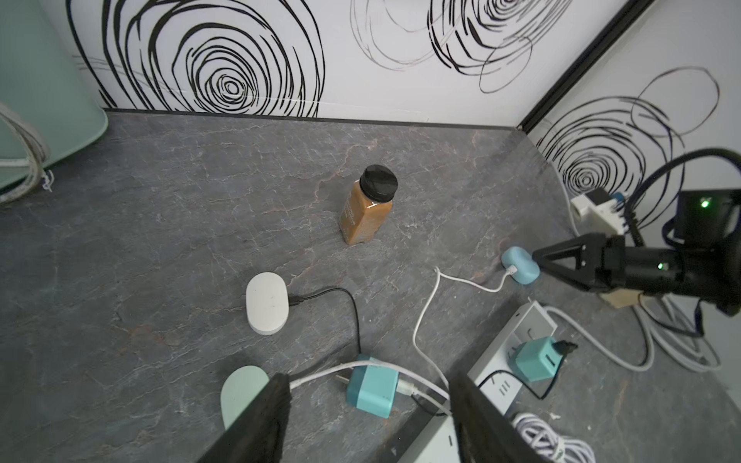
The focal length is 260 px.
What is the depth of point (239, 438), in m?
0.064
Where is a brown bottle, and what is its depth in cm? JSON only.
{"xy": [367, 212], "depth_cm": 30.0}
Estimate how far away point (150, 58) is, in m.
0.353
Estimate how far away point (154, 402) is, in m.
0.222
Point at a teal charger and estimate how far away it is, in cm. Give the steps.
Pixel: (373, 395)
Edges: (348, 382), (395, 395)
Apparent size = √((395 - 348)² + (395 - 382)²) = 49 px
Real size ≈ 4.7 cm
Distance from the camera = focal length · real size / apparent size = 260 · 4.7 / 49 = 24.9 cm
